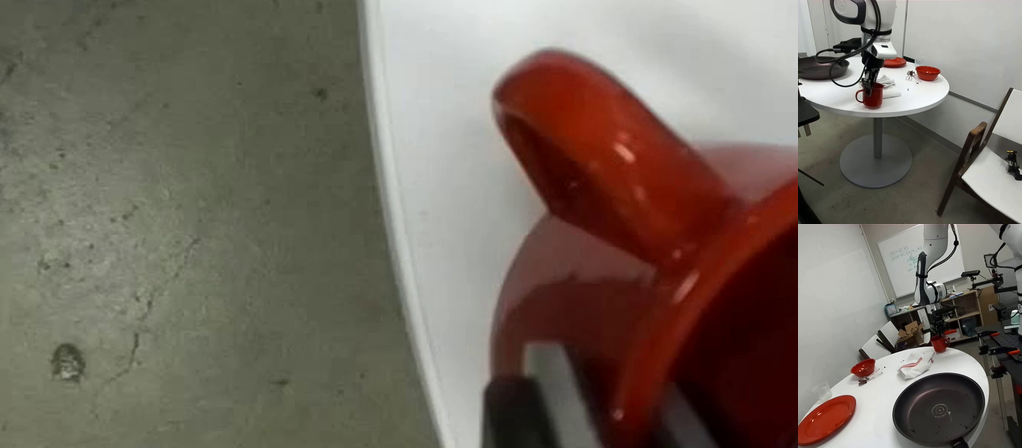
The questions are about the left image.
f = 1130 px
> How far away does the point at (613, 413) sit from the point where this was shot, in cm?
14.7
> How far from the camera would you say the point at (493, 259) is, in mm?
232
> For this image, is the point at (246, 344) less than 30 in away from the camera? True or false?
False
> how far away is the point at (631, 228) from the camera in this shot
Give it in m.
0.159
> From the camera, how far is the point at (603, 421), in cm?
14.7
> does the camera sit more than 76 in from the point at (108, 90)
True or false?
False
